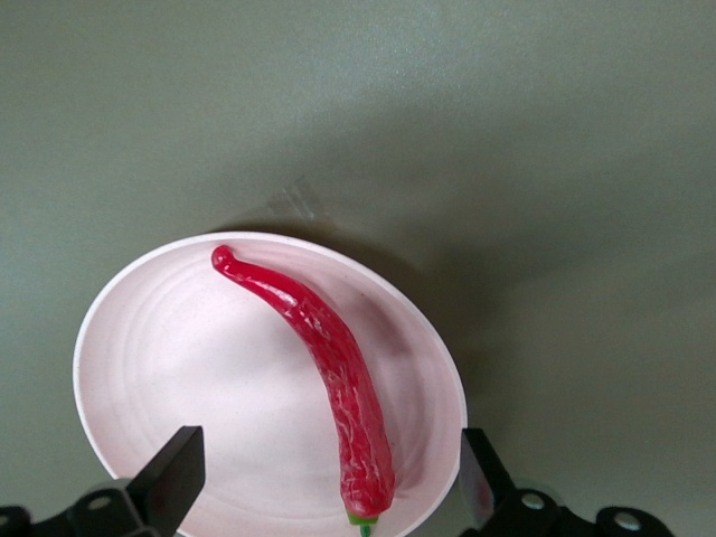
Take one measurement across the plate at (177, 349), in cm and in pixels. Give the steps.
Physical size ≈ 19.0 cm
Edge pixels: (74, 384), (460, 384)
Size in pixels = 460 - 74 = 386 px
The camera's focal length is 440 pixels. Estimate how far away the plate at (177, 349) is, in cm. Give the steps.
Distance = focal length · physical size / size in pixels = 440 · 19.0 / 386 = 21.7 cm
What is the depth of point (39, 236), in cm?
21.9
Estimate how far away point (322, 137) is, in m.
0.188
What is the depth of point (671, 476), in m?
0.231
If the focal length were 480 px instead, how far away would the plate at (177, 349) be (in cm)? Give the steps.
Distance = focal length · physical size / size in pixels = 480 · 19.0 / 386 = 23.6 cm
